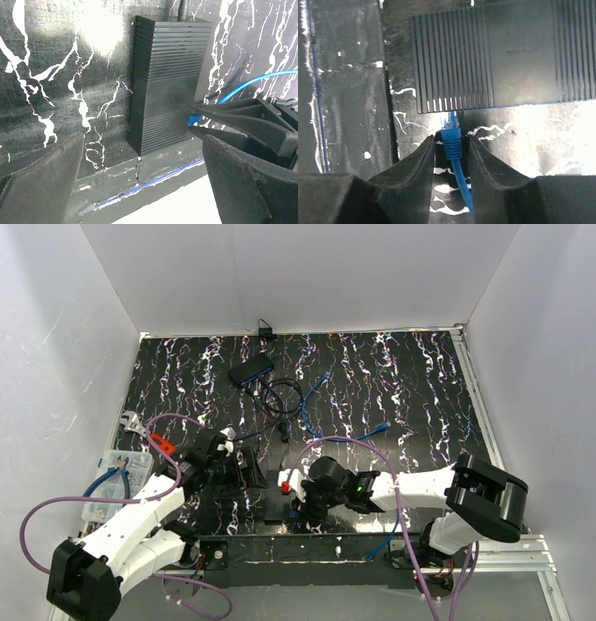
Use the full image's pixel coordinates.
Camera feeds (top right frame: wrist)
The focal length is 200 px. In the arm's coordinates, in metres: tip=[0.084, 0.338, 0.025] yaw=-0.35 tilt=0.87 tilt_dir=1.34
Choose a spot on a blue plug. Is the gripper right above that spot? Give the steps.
Blue plug: pixel (451, 133)
Spot straight below the gripper: (443, 137)
Gap right in the picture ~ 0.006 m
Gap up in the picture ~ 0.004 m
Picture right, in the arm's axes = (cos(yaw), sin(yaw)) = (cos(-0.35), sin(-0.35)) = (0.939, -0.343)
Picture up, in the arm's axes = (-sin(yaw), cos(yaw)) = (0.343, 0.939)
Move = gap right * picture right + gap up * picture up = 0.006 * (0.939, -0.343) + 0.004 * (0.343, 0.939) = (0.007, 0.002) m
Target = tip + move = (0.084, 0.338) + (0.007, 0.002) = (0.091, 0.340) m
Length of the move = sqrt(0.007**2 + 0.002**2) = 0.007 m
Lined up (within 0.02 m)? 0.007 < 0.02, so yes
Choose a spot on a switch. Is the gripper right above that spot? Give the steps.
Switch: pixel (531, 56)
Spot straight below the gripper: (443, 137)
Gap right in the picture ~ 0.058 m
Gap up in the picture ~ 0.053 m
Picture right, in the arm's axes = (cos(yaw), sin(yaw)) = (cos(-0.35), sin(-0.35)) = (0.939, -0.343)
Picture up, in the arm's axes = (-sin(yaw), cos(yaw)) = (0.343, 0.939)
Move = gap right * picture right + gap up * picture up = 0.058 * (0.939, -0.343) + 0.053 * (0.343, 0.939) = (0.073, 0.030) m
Target = tip + move = (0.084, 0.338) + (0.073, 0.030) = (0.157, 0.368) m
Length of the move = sqrt(0.073**2 + 0.030**2) = 0.079 m
Lined up (within 0.02 m)? 0.079 >= 0.02, so no
